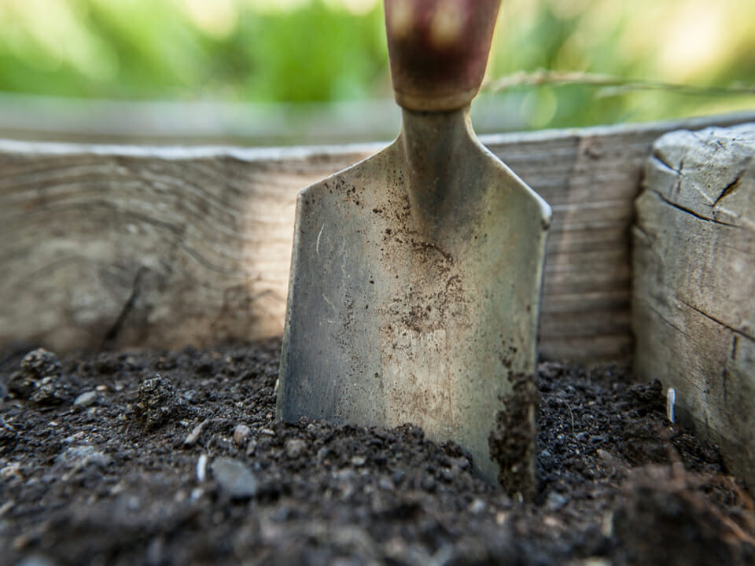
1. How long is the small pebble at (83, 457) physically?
1.8 centimeters
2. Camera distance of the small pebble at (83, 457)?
25.1 centimeters
